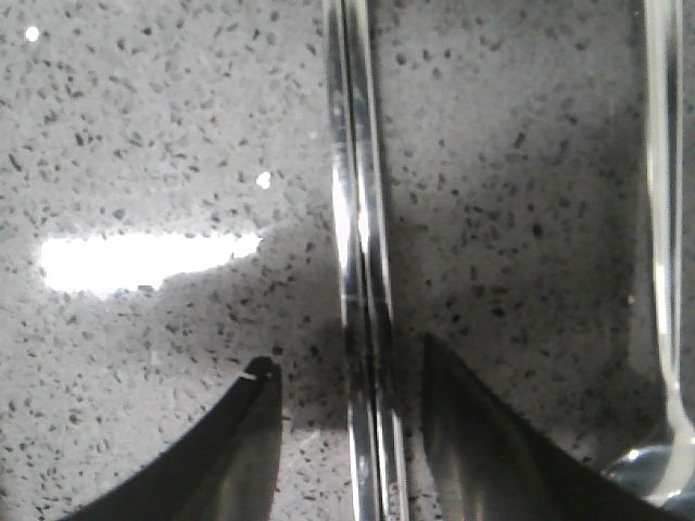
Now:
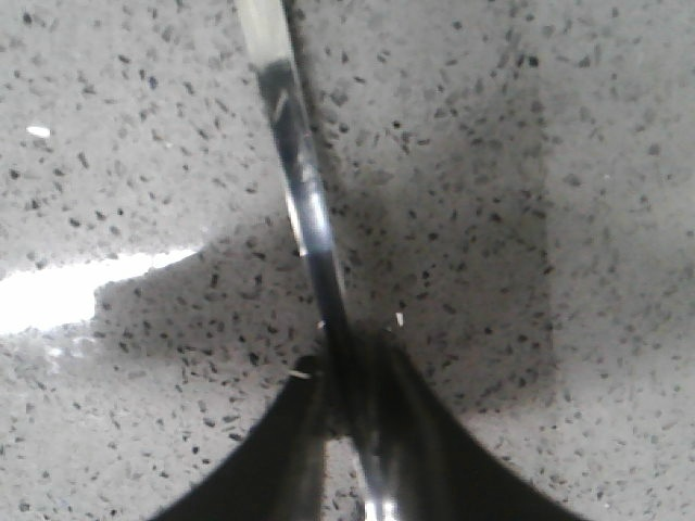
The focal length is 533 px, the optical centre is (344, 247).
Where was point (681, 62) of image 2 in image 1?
out of view
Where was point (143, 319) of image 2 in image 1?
[441, 170]
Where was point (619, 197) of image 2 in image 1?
out of view
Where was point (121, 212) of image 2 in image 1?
[448, 53]
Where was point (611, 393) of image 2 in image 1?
out of view
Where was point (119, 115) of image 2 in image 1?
out of view
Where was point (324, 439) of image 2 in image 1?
on the gripper
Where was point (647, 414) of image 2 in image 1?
out of view
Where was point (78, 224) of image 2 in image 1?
[405, 61]
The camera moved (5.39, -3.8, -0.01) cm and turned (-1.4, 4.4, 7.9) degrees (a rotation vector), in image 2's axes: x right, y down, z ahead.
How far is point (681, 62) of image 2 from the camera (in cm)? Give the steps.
Match in image 1: out of view, so can't triangulate
Estimated depth: about 11.4 cm
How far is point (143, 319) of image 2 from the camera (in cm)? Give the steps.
Match in image 1: (441, 170)
Lens distortion: small
With the camera's turn undone = (441, 170) rotated by (1.4, -4.4, -7.9) degrees = (387, 148)
Shift in x = 387 - 143 = 244 px
Pixels from centre = 387 - 344 = 43 px
Depth = (focal length * move right - pixels from centre * move ahead) / shift = (533 * 5.39 - 43 * (-0.01)) / 244 = (2872.87 - (-0.43)) / 244 = 2873.3 / 244 = 11.8 cm
